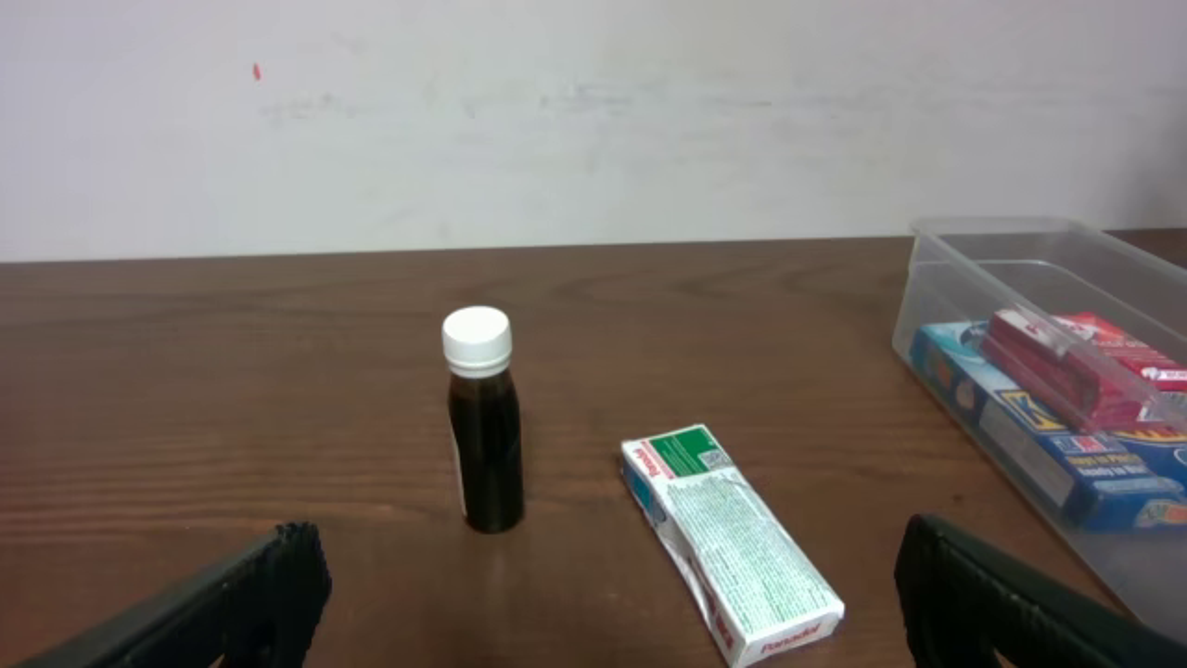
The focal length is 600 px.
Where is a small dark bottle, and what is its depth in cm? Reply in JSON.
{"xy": [475, 331], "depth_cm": 25.8}
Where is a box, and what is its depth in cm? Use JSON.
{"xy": [772, 609], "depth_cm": 24.1}
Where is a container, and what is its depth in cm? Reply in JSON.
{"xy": [1032, 269], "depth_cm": 42.9}
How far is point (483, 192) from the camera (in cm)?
57.9
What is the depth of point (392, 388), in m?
0.409
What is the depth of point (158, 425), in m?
0.374
